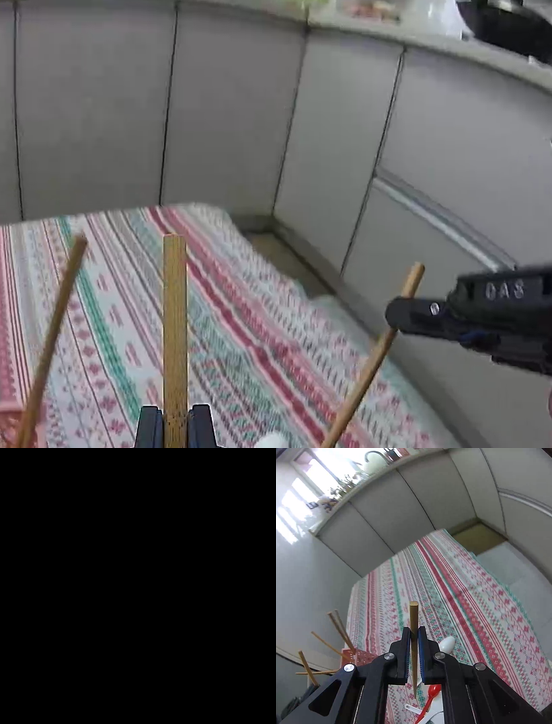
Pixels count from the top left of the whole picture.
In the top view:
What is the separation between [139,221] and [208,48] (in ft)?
2.030

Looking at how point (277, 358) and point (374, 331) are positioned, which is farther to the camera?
point (374, 331)

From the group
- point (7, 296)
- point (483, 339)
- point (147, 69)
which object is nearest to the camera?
point (483, 339)

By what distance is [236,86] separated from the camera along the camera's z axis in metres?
1.168

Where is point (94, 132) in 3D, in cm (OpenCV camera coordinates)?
(-46.2, -26.0, 100.6)

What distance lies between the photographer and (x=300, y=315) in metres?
0.566

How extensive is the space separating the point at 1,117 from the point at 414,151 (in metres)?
0.995

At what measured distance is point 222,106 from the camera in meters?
1.174

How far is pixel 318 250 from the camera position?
1265 mm

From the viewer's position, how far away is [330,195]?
47.16 inches

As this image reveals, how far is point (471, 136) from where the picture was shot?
31.19 inches

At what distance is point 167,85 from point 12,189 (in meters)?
0.502

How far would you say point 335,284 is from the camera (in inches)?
47.67

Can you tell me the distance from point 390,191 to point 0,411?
3.102ft

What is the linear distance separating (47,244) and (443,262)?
0.792m

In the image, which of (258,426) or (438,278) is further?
(438,278)

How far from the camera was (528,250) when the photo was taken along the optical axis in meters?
0.694

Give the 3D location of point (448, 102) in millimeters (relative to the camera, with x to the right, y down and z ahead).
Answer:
(386, -279, 832)

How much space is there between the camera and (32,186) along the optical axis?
3.181 feet

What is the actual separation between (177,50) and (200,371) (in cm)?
89.3

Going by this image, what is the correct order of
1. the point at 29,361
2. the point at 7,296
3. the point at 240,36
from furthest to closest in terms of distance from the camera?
the point at 240,36 > the point at 7,296 > the point at 29,361

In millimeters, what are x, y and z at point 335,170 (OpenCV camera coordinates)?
(171, -154, 1170)
